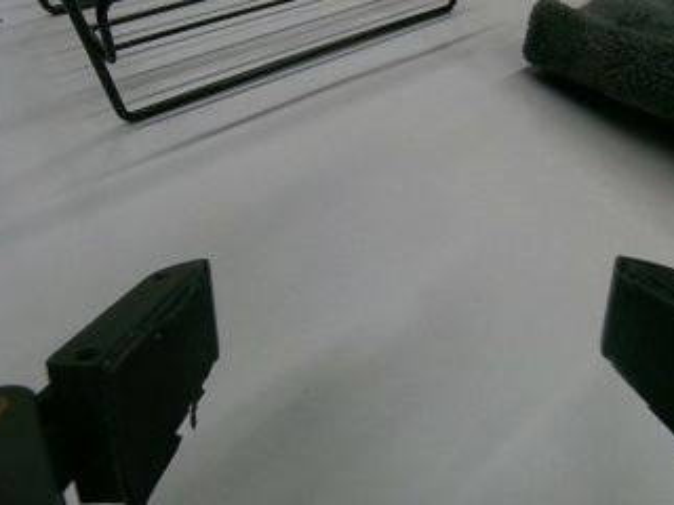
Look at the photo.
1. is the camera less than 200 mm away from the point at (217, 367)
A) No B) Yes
B
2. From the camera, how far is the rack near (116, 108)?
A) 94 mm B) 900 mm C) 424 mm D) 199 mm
D
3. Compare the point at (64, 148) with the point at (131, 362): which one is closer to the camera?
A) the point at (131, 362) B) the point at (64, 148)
A
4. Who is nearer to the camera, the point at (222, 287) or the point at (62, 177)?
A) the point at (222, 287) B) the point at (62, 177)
A
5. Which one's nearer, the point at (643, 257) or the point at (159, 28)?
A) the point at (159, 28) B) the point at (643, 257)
B
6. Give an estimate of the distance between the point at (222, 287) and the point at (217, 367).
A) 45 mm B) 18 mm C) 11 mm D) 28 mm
D
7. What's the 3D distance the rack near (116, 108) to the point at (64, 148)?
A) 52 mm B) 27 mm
B
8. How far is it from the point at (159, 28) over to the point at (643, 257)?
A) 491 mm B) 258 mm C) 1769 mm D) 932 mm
B
